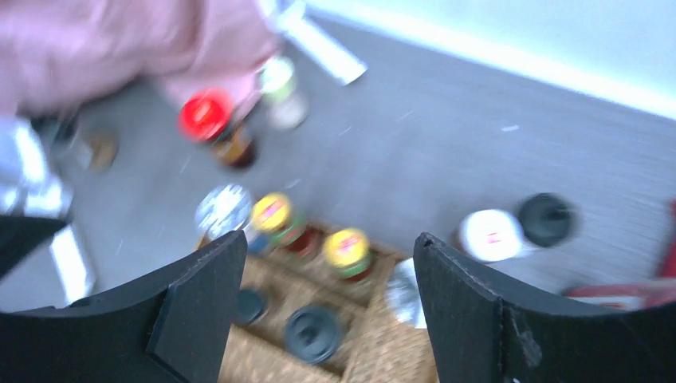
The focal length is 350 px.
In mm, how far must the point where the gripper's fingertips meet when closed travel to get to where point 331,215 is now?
378

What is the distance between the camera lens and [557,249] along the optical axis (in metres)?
0.484

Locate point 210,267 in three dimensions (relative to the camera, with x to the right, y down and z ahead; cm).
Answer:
(-3.9, 2.3, 10.8)

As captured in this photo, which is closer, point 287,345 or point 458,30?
point 287,345

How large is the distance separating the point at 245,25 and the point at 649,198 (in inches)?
24.44

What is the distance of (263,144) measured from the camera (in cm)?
57.3

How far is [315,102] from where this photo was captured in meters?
0.589

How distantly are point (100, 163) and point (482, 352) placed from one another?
65.8 cm

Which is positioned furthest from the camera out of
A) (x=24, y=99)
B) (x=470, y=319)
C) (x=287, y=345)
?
(x=24, y=99)

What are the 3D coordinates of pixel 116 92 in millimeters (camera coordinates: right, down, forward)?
(-401, -190, 632)

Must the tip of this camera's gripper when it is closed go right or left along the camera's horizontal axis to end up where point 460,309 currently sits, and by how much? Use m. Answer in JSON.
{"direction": "right", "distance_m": 0.038}

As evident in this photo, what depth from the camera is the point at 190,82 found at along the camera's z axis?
0.617m

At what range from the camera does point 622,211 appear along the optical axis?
1.610 feet

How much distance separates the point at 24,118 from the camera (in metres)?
0.556

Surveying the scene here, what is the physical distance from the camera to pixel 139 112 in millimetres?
614

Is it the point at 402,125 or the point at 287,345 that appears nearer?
the point at 287,345

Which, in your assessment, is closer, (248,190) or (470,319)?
(470,319)

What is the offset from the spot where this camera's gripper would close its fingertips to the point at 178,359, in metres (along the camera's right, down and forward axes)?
(-0.036, 0.023, -0.063)

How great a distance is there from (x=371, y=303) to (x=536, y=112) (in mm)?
398

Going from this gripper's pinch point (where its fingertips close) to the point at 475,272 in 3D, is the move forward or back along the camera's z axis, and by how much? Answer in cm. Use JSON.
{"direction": "back", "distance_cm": 5.4}

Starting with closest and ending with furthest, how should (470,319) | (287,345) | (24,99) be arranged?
(470,319)
(287,345)
(24,99)

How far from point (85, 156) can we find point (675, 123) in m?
0.922

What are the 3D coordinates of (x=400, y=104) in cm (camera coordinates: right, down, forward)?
(11.1, -15.1, 57.4)

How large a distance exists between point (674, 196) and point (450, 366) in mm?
596

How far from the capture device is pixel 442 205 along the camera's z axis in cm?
51.7

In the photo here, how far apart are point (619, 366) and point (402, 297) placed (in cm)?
29.8

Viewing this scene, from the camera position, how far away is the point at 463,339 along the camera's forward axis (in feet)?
0.307
